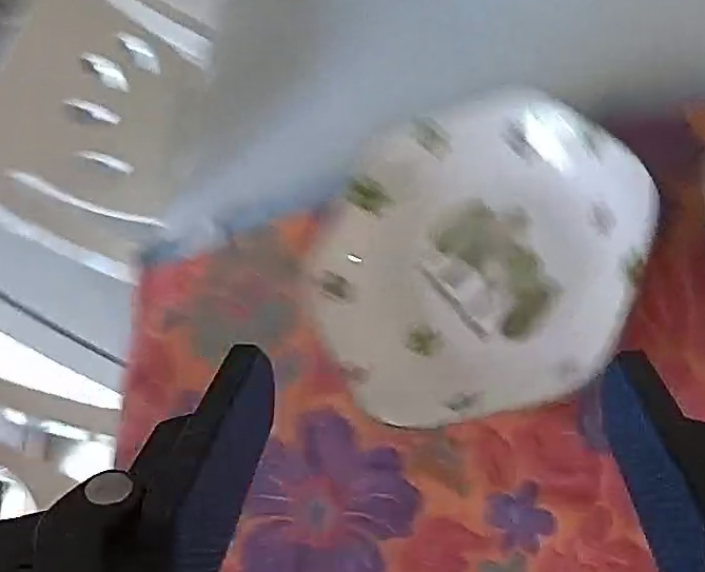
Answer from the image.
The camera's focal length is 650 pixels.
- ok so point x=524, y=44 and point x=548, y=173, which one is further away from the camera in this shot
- The more distant is point x=524, y=44.
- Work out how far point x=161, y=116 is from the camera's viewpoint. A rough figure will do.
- It's 630 millimeters away.
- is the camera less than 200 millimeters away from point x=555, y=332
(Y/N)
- N.
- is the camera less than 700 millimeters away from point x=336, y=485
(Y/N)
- Y.
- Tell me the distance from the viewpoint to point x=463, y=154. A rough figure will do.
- It's roughly 333 millimeters from the lens.
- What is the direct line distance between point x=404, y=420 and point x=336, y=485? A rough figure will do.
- It comes to 50 millimeters.
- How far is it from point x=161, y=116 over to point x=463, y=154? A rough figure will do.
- About 404 millimeters, straight-line.
